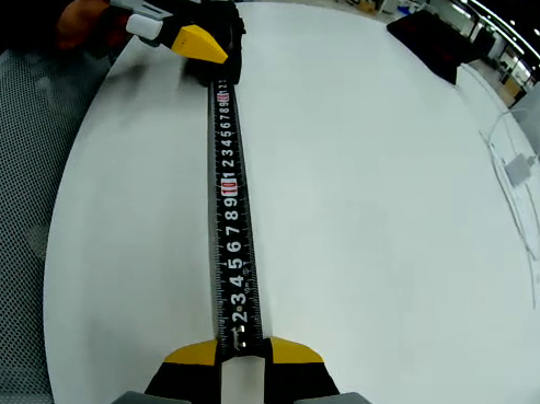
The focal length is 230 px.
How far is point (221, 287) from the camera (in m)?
0.116
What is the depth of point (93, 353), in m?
0.118
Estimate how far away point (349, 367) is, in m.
0.114
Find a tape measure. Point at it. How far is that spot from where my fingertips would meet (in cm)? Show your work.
Where the fingertips would meet: pixel (249, 332), depth ≈ 12.5 cm
Tape measure: pixel (239, 329), depth ≈ 10.7 cm
Ahead = object depth − fingertip depth = 10.7 − 12.5 = -1.8 cm
Right of the fingertips ≈ -0.6 cm
Down from the fingertips ≈ -1.1 cm
Distance = √(ahead² + right² + down²) = √((-1.8)² + (-0.6)² + (-1.1)²) = 2.2 cm
